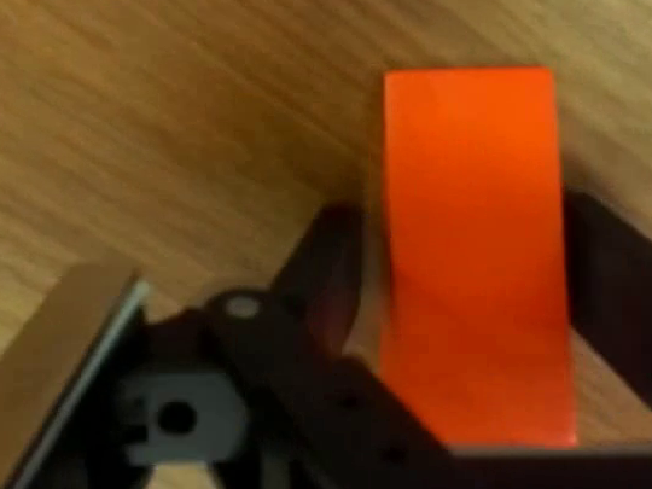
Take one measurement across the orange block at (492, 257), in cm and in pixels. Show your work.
Physical span ~ 3.0 cm
Opposite edges: (389, 261), (564, 255)
Span in pixels = sqrt((564 - 389)**2 + (261 - 255)**2) = 175 px
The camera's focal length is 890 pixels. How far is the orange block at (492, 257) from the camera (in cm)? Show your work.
Distance from the camera = focal length * physical span / span in pixels = 890 * 3.0 / 175 = 15.3 cm
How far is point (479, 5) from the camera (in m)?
0.154
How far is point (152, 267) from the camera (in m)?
0.164
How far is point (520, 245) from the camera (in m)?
0.150
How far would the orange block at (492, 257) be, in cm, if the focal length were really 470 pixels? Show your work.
Distance from the camera = focal length * physical span / span in pixels = 470 * 3.0 / 175 = 8.1 cm
